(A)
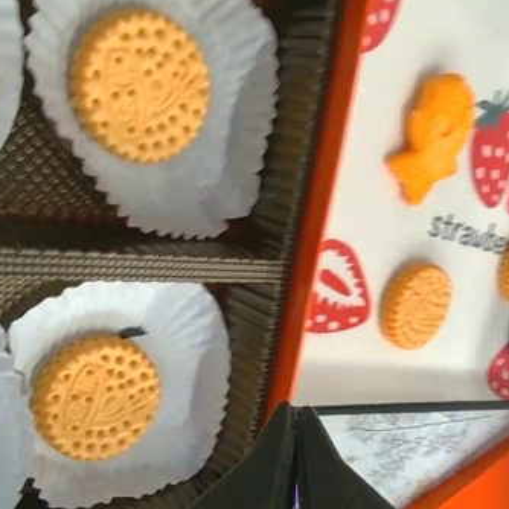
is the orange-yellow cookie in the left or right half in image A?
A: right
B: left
B
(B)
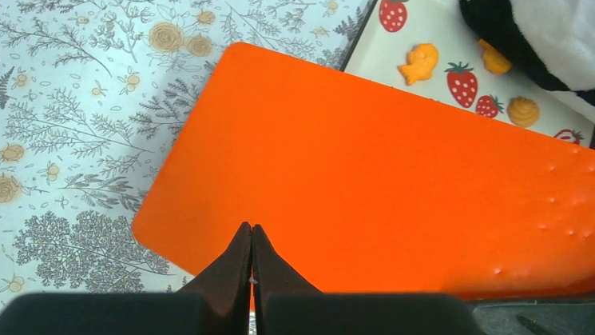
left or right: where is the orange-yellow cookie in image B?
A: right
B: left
A
